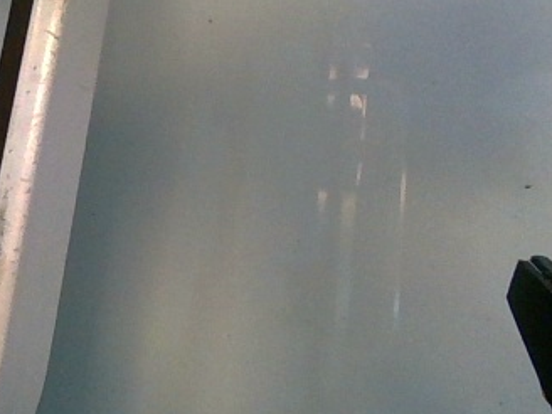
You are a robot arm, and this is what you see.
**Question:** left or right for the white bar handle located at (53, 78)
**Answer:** Left for the white bar handle located at (53, 78).

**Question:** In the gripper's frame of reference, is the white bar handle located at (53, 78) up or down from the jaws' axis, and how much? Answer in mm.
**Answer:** It's 31 mm up in the gripper's frame.

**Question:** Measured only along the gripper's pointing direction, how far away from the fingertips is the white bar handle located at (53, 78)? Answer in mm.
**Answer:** The white bar handle located at (53, 78): 10 mm.

